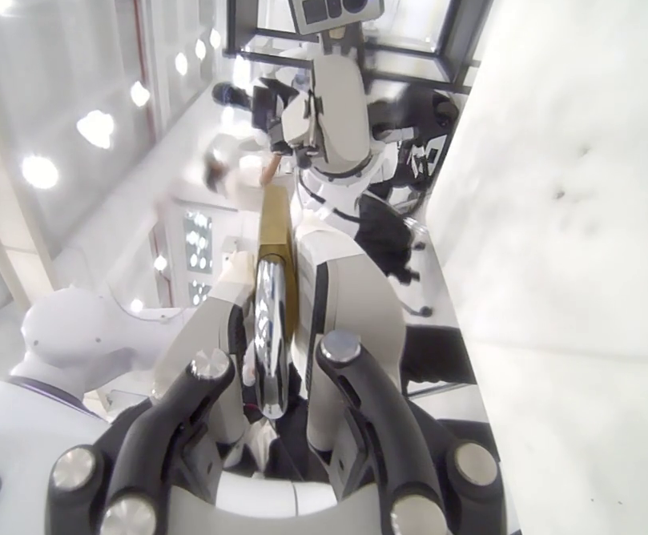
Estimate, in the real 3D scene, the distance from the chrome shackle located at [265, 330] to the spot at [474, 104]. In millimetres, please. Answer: 476 millimetres
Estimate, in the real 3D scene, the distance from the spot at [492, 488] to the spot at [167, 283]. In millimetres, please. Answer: 6044 millimetres
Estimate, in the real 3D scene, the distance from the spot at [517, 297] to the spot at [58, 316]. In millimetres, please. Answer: 504 millimetres
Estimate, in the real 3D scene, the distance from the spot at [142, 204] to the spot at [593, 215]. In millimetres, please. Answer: 5251 millimetres
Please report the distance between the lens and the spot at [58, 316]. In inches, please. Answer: 17.6 inches
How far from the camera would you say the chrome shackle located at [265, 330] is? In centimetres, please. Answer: 10.2 centimetres
